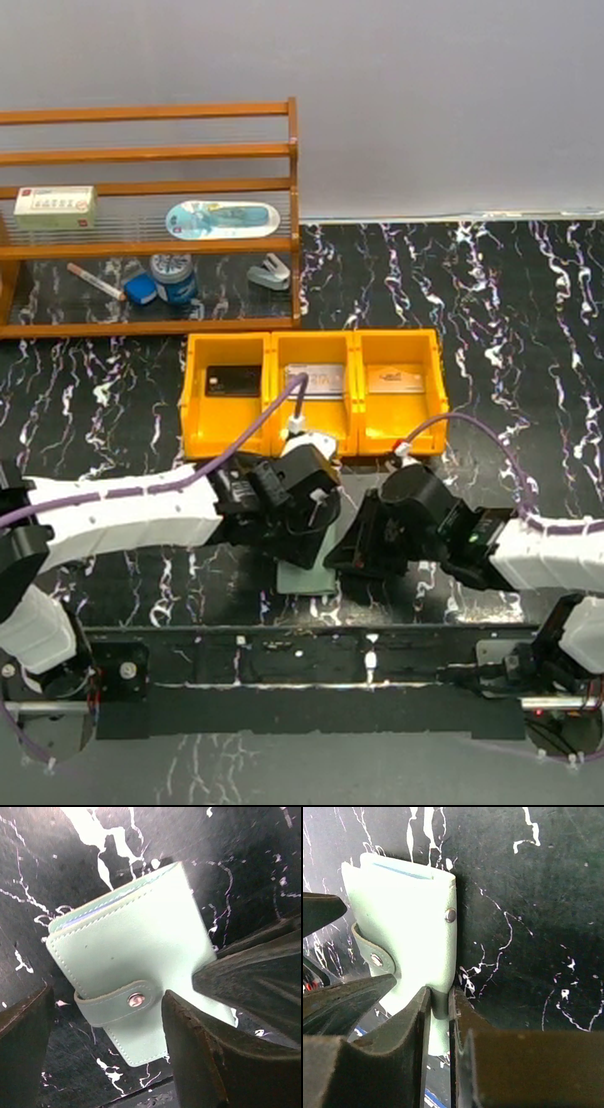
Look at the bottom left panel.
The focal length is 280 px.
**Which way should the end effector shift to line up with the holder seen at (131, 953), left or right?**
right

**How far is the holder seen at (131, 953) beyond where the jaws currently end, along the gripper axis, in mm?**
approx. 13 mm

